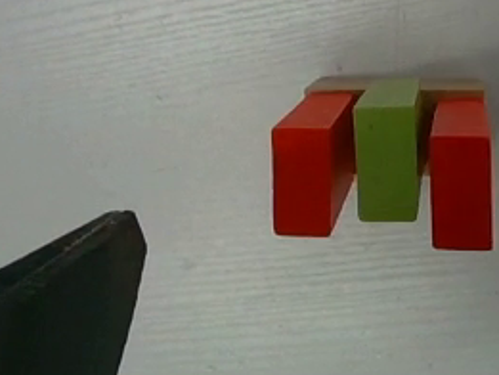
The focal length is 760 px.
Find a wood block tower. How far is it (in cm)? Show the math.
Location: (385, 163)
Endpoints: (272, 163), (492, 163)
Apparent span = 492 - 272 = 220 px
Physical span ≈ 4.7 cm
Depth = focal length · physical span / apparent span = 760 · 4.7 / 220 = 16.2 cm
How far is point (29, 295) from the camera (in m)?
0.10
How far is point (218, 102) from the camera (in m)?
0.24
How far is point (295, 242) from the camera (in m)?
0.24
